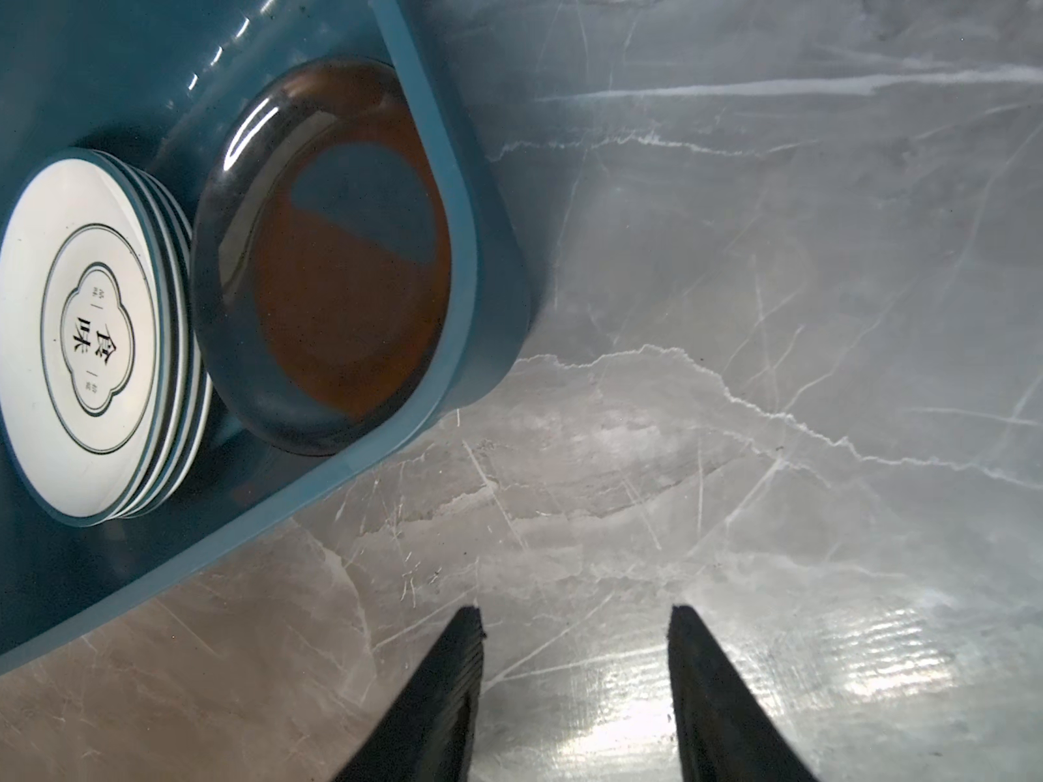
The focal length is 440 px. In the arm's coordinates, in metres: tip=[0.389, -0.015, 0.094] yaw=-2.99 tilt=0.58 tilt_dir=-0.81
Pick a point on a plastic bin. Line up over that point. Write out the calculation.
Plastic bin: pixel (134, 79)
Where the gripper would land: (643, 516)
Gap right in the picture ≈ -0.259 m
Gap up in the picture ≈ 0.196 m
Picture right, in the arm's axes = (cos(yaw), sin(yaw)) = (cos(-2.99), sin(-2.99)) = (-0.989, -0.151)
Picture up, in the arm's axes = (-sin(yaw), cos(yaw)) = (0.151, -0.989)
Move = gap right · picture right + gap up · picture up = -0.259 · (-0.989, -0.151) + 0.196 · (0.151, -0.989) = (0.286, -0.155) m
New position = tip + move = (0.389, -0.015) + (0.286, -0.155) = (0.675, -0.170) m
Length of the move = √(0.286² + (-0.155)²) = 0.325 m
Lined up before the move (within 0.02 m)? 0.325 ≥ 0.02, so no
